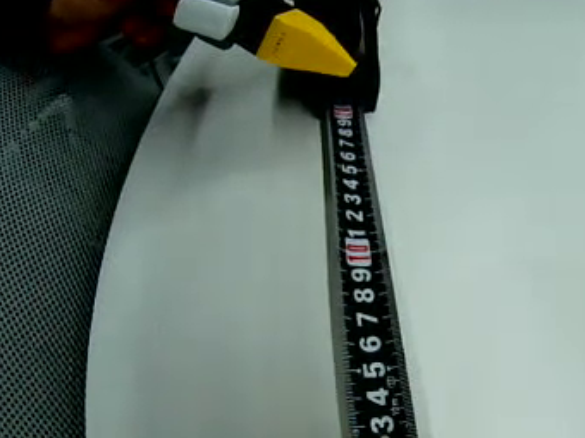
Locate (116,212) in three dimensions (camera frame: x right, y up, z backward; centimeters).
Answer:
(-11.9, 1.1, -22.5)

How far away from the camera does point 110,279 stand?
0.634 ft

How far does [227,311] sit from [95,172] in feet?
0.546

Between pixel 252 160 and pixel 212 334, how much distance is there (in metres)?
0.103

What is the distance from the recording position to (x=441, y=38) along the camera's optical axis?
260 mm

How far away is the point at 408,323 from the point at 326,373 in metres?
0.039

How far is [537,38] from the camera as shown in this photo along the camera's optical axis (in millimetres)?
251

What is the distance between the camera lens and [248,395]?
5.35 inches

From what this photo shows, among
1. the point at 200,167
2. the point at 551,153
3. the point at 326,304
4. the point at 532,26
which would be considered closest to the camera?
the point at 326,304

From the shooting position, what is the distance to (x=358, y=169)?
172 mm

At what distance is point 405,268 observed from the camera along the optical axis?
150 mm

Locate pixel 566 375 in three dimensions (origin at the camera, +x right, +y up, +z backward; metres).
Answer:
(0.108, -0.059, -0.105)

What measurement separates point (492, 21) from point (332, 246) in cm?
28.8

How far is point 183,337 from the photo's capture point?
0.159 meters

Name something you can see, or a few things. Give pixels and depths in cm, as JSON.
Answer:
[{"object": "blade", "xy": [363, 282], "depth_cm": 13.2}, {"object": "case", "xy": [341, 38], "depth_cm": 19.1}]

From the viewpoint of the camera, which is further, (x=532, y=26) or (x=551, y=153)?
(x=532, y=26)

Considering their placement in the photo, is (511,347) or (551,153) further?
(551,153)

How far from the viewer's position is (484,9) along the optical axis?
11.56 inches
